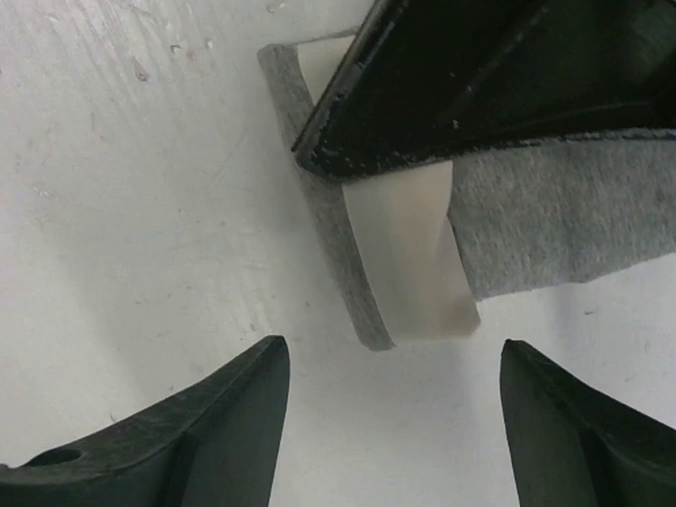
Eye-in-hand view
### How far is the surface at [88, 346] from me, looking through this camera?
That's 18.5 cm.

### Is the surface at [124, 220] more distant from the camera than 8.9 cm? Answer yes or no.
Yes

### Is it more than 9 cm from the camera to the surface at [588, 272]? Answer yes or no.
Yes

### the depth at the surface at [215, 216]?
16.9 cm, roughly.

### Looking at this photo, what's the depth of the surface at [126, 46]?
About 14.9 cm from the camera.

### Depth estimate for the surface at [22, 167], please.
It's 16.0 cm away.

### Distance of the surface at [3, 70] from the lens?
It's 14.9 cm away.

